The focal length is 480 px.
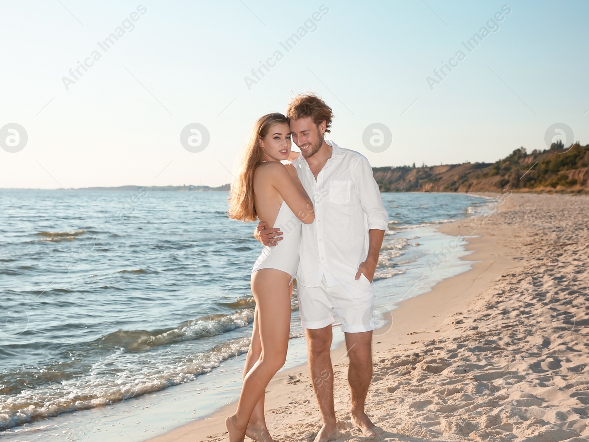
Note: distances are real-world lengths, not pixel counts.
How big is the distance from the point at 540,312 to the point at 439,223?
21.5 meters

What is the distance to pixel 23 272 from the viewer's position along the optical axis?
1253 cm

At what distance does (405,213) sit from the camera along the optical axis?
36849 millimetres

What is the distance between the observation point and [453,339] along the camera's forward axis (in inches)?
213

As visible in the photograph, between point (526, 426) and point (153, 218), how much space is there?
34.5m

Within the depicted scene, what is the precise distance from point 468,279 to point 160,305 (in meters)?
6.20

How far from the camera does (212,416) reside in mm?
4309

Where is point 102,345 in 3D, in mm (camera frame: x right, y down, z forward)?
(-2660, 1718, 6603)

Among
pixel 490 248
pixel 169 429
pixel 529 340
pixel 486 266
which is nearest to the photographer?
pixel 169 429

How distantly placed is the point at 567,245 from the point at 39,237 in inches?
797

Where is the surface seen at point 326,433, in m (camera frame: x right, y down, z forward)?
(0.22, 1.43, 3.22)

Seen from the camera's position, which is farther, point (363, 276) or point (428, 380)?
point (428, 380)

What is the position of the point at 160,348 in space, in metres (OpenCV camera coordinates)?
(-1.82, 1.73, 6.50)

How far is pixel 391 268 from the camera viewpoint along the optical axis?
12.1 metres

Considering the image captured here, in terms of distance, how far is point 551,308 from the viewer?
20.2ft

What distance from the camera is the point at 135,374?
550cm

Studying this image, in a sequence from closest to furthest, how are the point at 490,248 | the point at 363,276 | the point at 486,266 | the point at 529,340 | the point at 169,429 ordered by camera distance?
1. the point at 363,276
2. the point at 169,429
3. the point at 529,340
4. the point at 486,266
5. the point at 490,248

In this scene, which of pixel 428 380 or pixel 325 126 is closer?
pixel 325 126

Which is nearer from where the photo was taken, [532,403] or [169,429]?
[532,403]

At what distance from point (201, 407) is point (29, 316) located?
495 centimetres

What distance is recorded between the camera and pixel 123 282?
1098 centimetres

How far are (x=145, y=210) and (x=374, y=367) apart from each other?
45.4 m

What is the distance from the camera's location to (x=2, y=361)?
5937 millimetres
